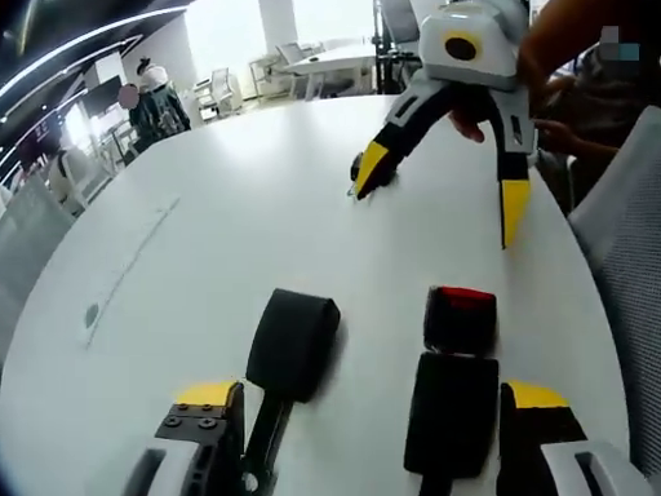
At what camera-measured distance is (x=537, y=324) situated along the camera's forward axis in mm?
160

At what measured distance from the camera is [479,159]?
0.33m

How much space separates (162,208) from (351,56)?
1787mm

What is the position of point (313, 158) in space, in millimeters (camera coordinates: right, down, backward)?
(-29, -135, -398)

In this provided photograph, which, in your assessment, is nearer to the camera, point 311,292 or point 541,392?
point 541,392

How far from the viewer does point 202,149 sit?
0.56 meters

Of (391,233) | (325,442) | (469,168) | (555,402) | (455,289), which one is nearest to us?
(555,402)

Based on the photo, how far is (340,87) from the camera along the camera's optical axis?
7.651ft

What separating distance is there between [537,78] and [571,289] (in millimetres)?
191

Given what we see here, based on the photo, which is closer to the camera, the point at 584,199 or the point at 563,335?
the point at 563,335

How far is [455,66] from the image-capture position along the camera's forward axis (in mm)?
159

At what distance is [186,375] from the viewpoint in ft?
0.63

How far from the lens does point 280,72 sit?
11.769 feet

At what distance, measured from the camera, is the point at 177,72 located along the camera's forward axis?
11.661 ft

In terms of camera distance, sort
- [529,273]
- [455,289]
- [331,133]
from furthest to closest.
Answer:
[331,133] > [529,273] > [455,289]

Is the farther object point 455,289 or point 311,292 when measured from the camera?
point 311,292

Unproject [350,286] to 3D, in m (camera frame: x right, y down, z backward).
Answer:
(0.016, 0.032, -0.225)

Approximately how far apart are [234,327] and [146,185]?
1.625 ft

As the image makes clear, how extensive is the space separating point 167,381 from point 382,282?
0.21 metres

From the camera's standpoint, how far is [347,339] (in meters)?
0.19

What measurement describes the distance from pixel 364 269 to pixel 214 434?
0.19m

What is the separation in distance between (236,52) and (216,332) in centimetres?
473.8

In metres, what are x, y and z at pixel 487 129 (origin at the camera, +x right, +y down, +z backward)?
(0.273, -0.216, -0.398)
